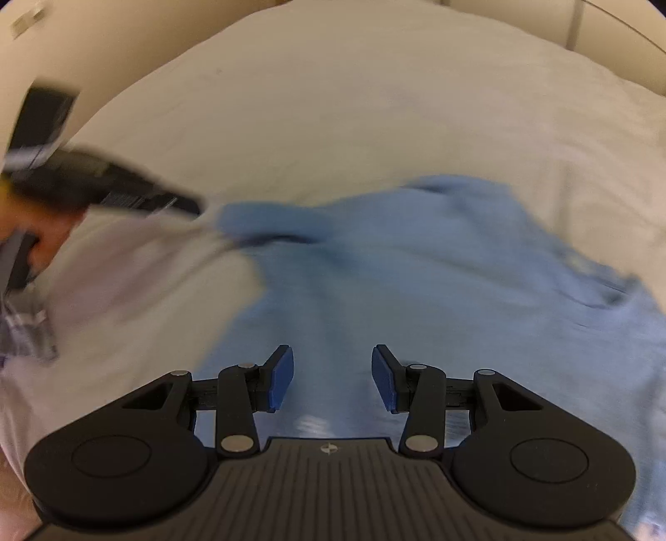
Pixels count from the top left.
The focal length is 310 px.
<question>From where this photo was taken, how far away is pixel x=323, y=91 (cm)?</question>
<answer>roughly 36.0 cm</answer>
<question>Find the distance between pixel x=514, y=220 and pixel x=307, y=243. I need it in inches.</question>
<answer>roughly 7.4 in</answer>
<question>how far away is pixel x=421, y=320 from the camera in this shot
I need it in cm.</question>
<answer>roughly 21.6 cm</answer>
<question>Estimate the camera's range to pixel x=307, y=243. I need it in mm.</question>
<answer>roughly 254 mm</answer>
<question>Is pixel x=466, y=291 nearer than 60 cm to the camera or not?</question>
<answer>yes</answer>
